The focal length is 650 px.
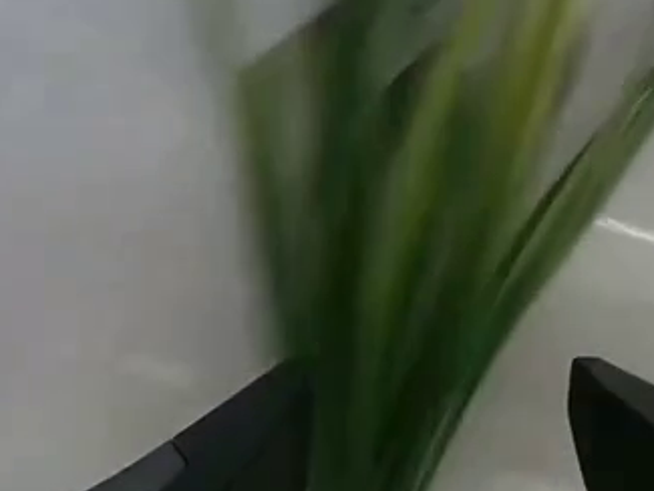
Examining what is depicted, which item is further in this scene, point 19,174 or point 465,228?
point 19,174

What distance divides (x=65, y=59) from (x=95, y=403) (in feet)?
0.255

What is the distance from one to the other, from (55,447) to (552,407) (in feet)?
0.369

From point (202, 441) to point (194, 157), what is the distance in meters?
0.087

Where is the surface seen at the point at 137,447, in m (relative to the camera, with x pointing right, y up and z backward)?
(-0.042, -0.046, -0.151)

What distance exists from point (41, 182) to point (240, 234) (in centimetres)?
4.8

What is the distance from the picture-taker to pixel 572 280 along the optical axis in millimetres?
132

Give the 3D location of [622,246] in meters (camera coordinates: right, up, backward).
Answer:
(0.063, 0.000, -0.133)

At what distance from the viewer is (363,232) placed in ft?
0.447

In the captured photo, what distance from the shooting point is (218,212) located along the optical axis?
148mm

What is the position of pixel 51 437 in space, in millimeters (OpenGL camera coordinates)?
(-63, -44, -155)

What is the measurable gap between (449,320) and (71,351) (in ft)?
0.282

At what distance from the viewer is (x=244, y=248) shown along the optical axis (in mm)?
146

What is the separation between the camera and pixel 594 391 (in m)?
0.090

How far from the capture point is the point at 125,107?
0.153 m

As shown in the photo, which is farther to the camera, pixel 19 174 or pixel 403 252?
pixel 19 174

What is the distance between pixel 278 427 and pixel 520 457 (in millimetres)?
76

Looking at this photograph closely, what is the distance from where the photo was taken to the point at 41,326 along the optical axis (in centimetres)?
15.5

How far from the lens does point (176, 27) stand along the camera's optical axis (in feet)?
0.496

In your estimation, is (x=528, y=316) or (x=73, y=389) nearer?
(x=528, y=316)

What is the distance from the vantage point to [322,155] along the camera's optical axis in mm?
140
